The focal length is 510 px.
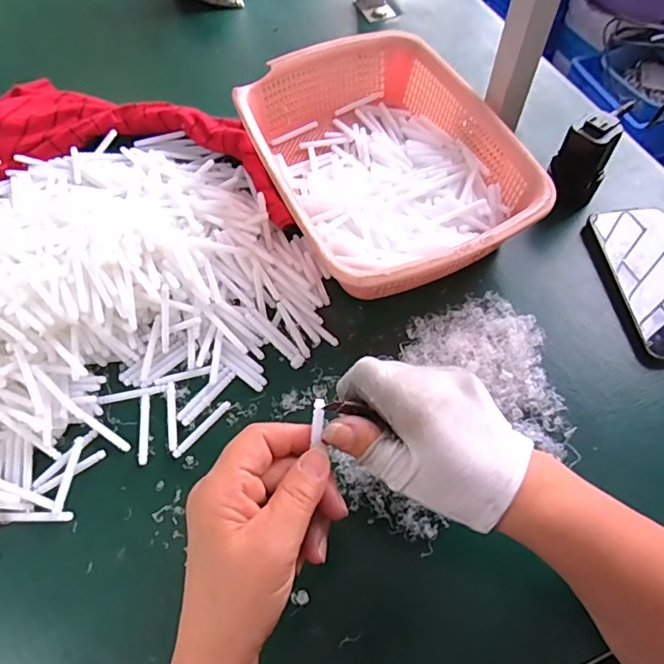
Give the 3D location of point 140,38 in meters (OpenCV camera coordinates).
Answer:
(-0.271, -0.415, 0.717)

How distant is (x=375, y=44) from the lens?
0.54 m

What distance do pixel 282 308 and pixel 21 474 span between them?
0.25 meters

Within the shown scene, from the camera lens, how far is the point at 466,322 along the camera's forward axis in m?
0.44

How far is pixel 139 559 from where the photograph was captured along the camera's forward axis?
363 mm

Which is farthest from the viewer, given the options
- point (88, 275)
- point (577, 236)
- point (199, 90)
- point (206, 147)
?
point (199, 90)

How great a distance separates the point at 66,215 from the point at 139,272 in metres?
0.11

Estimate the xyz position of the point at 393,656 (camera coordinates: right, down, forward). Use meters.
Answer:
(0.045, 0.240, 0.375)

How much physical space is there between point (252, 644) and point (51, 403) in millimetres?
263

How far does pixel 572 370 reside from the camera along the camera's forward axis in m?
0.42

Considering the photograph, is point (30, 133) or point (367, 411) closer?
point (367, 411)

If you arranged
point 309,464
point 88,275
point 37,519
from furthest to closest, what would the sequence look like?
point 88,275 > point 37,519 > point 309,464

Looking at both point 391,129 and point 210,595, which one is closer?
point 210,595

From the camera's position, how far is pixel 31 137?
1.869ft

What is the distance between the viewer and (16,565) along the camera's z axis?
0.37 metres

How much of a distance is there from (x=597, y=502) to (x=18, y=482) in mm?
407

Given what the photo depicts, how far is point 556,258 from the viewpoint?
1.638 ft

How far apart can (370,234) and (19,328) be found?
0.985 feet

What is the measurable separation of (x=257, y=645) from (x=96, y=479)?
8.37 inches

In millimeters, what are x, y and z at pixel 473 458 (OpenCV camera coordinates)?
(78, 70, 281)

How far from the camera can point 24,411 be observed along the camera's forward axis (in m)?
0.40

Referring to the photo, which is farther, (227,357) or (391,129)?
(391,129)

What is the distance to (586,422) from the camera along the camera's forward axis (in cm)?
40.2
